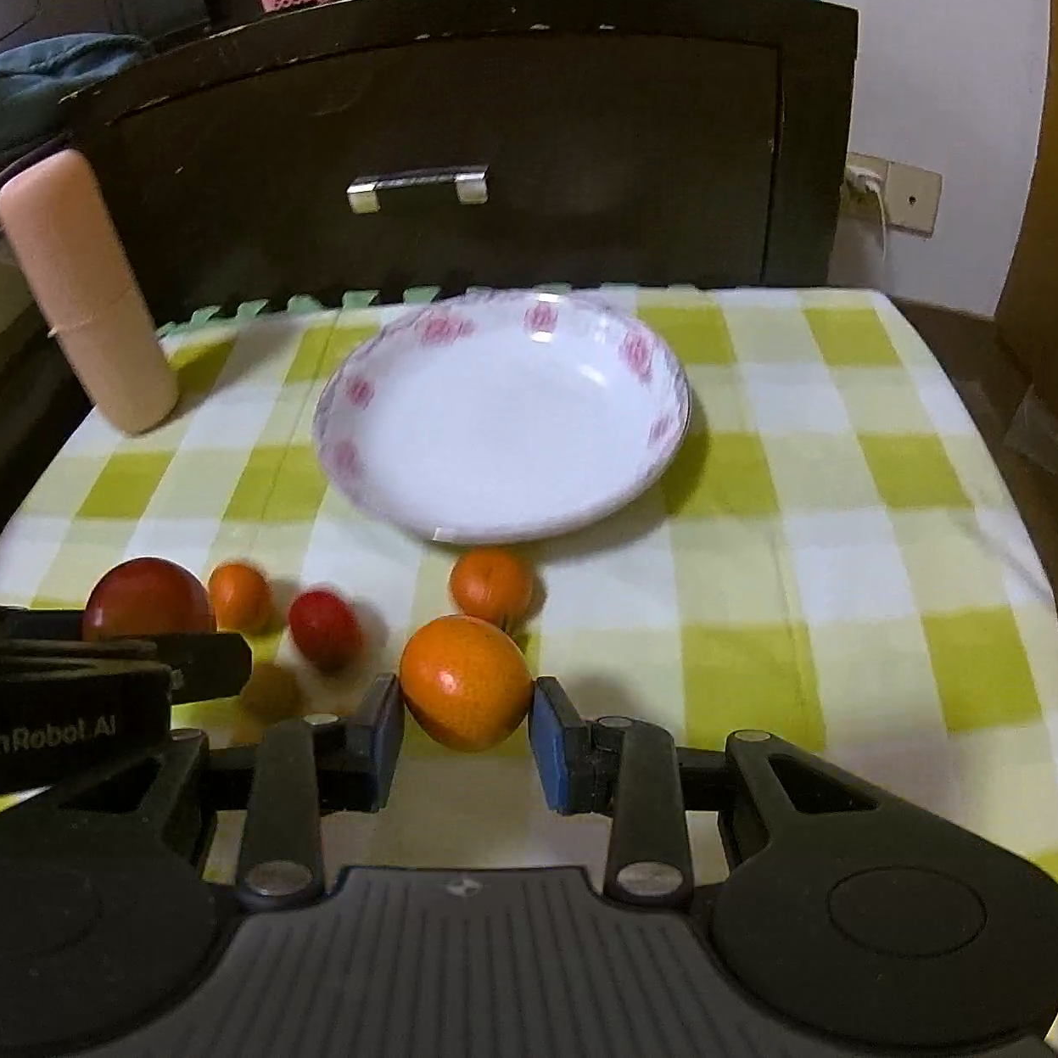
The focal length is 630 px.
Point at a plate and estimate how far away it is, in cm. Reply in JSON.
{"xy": [492, 416], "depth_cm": 33.0}
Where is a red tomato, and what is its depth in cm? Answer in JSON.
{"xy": [148, 596], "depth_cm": 16.4}
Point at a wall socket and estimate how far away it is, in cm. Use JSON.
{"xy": [912, 190], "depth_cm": 56.9}
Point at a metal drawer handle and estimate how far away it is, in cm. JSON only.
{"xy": [468, 179], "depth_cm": 34.5}
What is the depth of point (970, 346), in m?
0.69
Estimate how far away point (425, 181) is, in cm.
35.2
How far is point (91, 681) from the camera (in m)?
0.10
